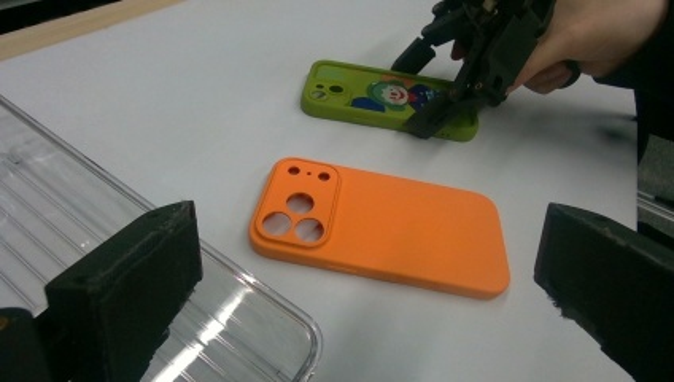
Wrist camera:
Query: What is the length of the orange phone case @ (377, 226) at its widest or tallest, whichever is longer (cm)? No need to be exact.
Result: 15 centimetres
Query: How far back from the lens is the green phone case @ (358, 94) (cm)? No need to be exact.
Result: 30 centimetres
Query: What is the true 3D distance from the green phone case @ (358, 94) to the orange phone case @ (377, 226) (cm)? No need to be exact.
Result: 14 centimetres
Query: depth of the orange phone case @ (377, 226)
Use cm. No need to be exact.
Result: 21 centimetres
